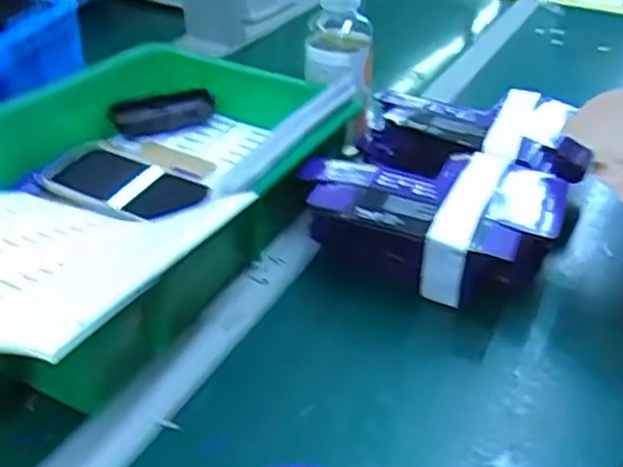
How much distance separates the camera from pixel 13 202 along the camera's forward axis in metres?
0.587

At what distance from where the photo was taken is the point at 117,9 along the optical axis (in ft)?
4.070

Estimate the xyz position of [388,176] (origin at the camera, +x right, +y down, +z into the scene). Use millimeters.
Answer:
(65, -48, 588)

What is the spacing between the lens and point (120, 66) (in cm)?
76.1

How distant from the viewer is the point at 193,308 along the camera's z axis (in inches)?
21.67

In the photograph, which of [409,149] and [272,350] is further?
[409,149]

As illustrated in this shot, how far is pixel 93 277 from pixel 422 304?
0.834ft

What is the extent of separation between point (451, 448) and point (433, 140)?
31.6 centimetres

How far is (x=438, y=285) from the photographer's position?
0.554 meters

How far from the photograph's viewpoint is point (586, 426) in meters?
0.480

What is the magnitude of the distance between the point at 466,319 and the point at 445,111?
0.807 ft

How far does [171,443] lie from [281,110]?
0.424 meters

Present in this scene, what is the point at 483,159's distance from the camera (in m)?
0.627

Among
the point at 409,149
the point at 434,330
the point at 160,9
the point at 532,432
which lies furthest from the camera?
the point at 160,9

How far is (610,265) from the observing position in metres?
0.634

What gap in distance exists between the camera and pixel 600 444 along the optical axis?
1.534 feet

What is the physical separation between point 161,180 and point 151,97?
0.132 meters

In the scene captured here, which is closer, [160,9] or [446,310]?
[446,310]

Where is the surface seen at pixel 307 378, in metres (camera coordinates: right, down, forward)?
(-0.002, 0.102, 0.497)

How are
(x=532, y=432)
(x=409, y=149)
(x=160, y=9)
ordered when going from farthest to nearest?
(x=160, y=9) → (x=409, y=149) → (x=532, y=432)

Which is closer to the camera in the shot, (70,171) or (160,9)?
(70,171)

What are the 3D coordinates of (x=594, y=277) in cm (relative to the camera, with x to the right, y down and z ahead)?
(25.8, 4.1, 62.7)

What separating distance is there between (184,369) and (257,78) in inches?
14.53
